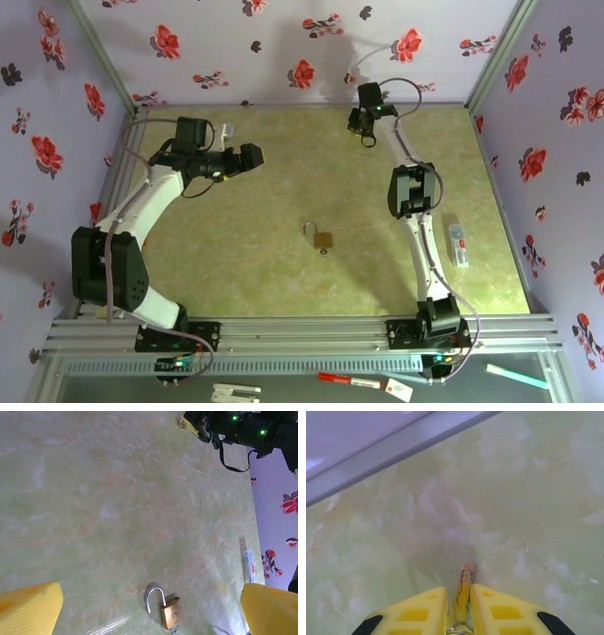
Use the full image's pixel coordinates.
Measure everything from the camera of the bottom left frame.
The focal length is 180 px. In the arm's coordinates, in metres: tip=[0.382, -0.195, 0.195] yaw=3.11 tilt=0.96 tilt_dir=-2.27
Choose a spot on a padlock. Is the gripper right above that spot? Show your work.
Padlock: pixel (171, 613)
Spot straight below the gripper: (57, 565)
Gap right in the image ≈ 0.195 m
Gap up in the image ≈ -0.087 m
Image right, in the arm's axes = (cos(yaw), sin(yaw)) = (cos(3.11), sin(3.11)) = (-1.000, 0.032)
Image up, in the arm's axes = (-sin(yaw), cos(yaw)) = (-0.032, -1.000)
Move = gap right * image right + gap up * image up = 0.195 * (-1.000, 0.032) + (-0.087) * (-0.032, -1.000) = (-0.192, 0.093) m
Goal = tip + move = (0.382, -0.195) + (-0.192, 0.093) = (0.190, -0.102) m
Length of the move = sqrt((-0.192)^2 + 0.093^2) = 0.213 m
Lined up (within 0.02 m)? 0.213 >= 0.02, so no
